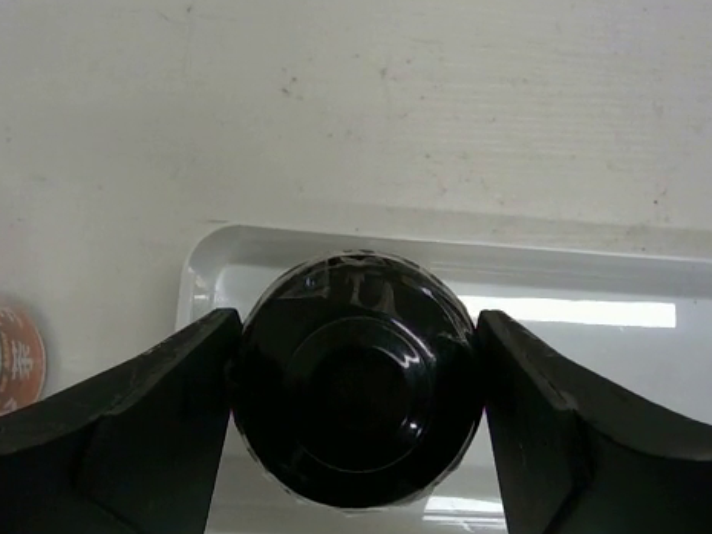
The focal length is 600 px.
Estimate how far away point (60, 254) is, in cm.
24.1
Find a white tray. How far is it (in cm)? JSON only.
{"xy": [663, 283], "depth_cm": 24.7}
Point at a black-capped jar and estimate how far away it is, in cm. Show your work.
Position in the image: (357, 378)
Edge pixels: (341, 254), (368, 509)
Span in the image = √((368 - 341)² + (509 - 254)²) = 256 px
Real span ≈ 5.6 cm
Depth = focal length · real span / span in the image = 600 · 5.6 / 256 = 13.1 cm
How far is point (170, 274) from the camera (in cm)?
24.3
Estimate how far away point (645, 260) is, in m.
0.221
